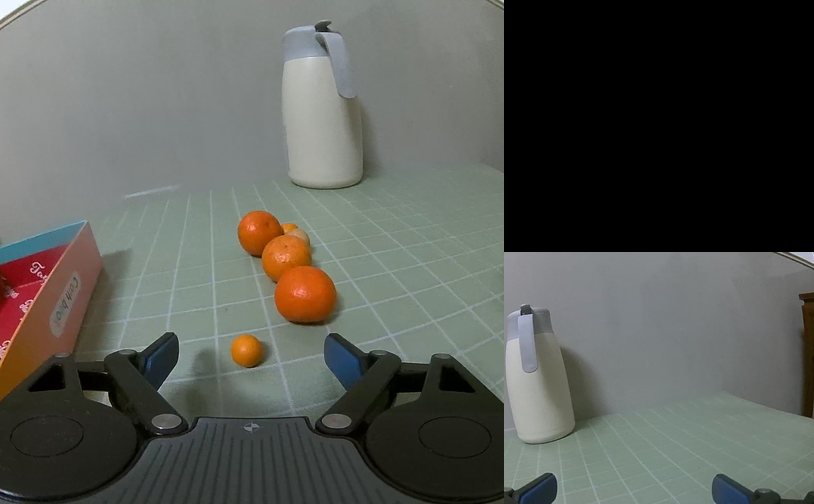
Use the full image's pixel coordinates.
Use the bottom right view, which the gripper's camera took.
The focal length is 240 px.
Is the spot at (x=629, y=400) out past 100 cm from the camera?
no
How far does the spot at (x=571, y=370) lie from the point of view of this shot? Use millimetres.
576 mm
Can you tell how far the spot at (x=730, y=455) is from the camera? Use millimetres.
323 mm
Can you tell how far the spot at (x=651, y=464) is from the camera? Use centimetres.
32.0 cm
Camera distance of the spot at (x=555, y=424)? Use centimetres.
44.2 cm
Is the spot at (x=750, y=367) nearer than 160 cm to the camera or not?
yes
